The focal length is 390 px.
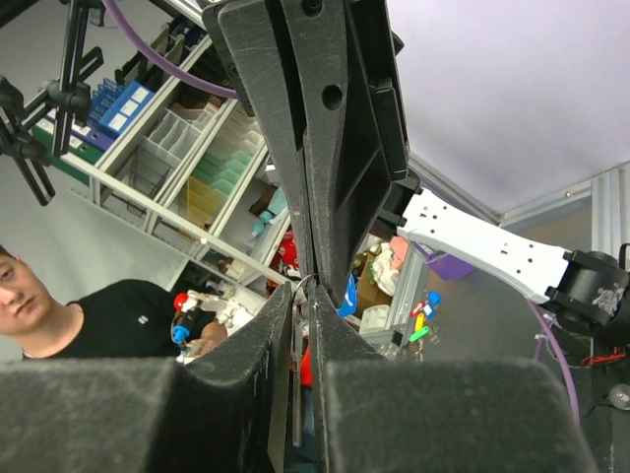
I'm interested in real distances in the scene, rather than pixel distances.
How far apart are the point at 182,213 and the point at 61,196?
744 mm

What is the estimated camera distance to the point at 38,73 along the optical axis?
2.179m

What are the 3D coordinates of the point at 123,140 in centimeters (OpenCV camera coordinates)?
(-98.1, -49.6, 193.9)

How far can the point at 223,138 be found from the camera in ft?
7.818

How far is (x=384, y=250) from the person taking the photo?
87.63 inches

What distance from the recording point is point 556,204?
71.0 centimetres

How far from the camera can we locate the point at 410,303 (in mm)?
938

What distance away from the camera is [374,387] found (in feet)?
0.127

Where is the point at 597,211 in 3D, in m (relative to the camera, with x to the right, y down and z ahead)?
(0.457, -0.045, 0.625)

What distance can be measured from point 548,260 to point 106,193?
218.6cm

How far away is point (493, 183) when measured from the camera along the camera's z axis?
2.511 ft

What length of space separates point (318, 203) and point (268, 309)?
0.052m

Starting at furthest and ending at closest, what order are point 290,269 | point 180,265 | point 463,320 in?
point 180,265, point 290,269, point 463,320

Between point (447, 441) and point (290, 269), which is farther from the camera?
point (290, 269)

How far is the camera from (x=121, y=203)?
2187 millimetres

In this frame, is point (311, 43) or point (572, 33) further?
point (572, 33)

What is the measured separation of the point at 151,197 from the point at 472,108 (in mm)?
1809
